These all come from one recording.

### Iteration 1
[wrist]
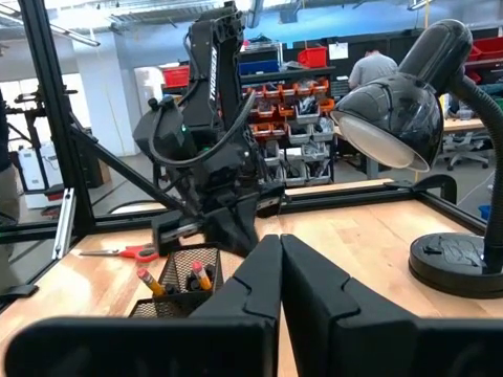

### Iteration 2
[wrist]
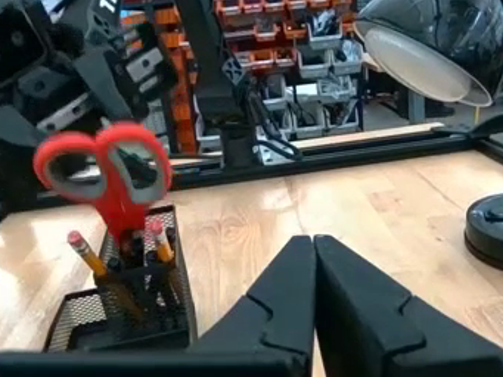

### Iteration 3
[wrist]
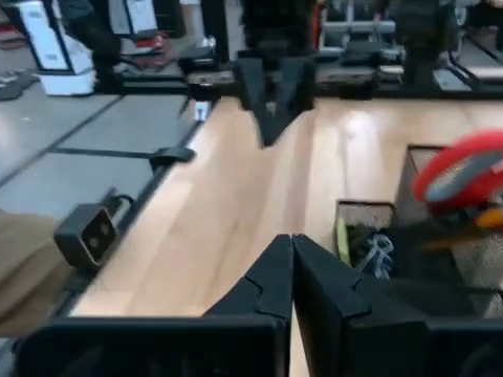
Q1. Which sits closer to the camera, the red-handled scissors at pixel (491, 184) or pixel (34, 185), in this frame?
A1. the red-handled scissors at pixel (491, 184)

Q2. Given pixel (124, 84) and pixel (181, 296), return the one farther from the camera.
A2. pixel (124, 84)

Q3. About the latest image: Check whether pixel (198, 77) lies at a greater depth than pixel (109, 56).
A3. nope

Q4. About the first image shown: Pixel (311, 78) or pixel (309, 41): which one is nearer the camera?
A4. pixel (311, 78)

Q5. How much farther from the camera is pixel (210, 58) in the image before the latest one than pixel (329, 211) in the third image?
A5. 28 centimetres

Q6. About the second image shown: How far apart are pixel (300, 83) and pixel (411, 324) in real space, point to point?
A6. 220 centimetres

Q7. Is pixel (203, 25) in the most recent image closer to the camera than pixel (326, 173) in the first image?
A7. yep

